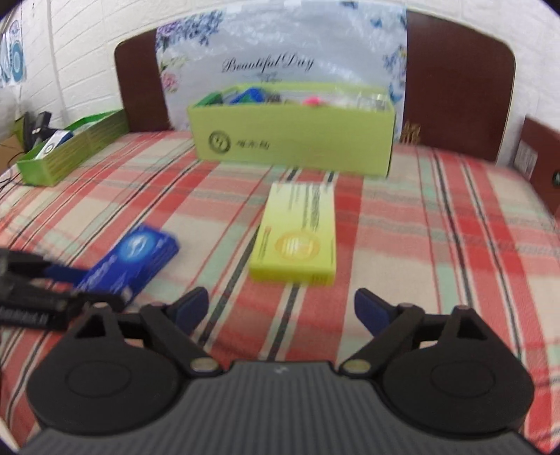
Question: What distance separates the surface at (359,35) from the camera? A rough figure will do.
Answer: 32cm

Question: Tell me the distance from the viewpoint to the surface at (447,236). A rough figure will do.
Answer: 24cm

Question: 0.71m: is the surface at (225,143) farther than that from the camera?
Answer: no

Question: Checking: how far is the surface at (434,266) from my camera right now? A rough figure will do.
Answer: 21cm

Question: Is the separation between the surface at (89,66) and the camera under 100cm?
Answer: yes

